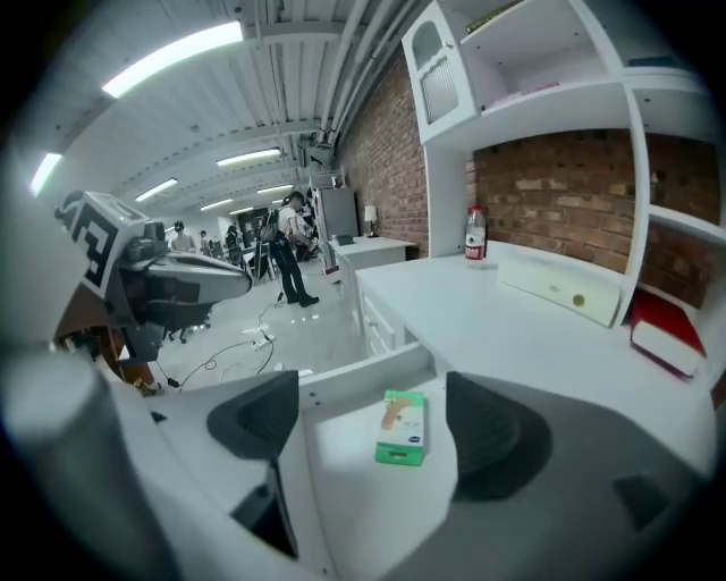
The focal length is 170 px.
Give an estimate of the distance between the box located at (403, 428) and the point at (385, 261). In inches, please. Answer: approximately 45.9 in
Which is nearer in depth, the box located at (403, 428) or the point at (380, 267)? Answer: the box located at (403, 428)
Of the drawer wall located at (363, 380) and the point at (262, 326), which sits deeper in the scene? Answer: the point at (262, 326)
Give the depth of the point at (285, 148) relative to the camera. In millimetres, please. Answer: approximately 2967 mm
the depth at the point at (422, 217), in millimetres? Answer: approximately 1212 mm
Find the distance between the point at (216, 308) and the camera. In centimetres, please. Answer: approximately 236.8 cm
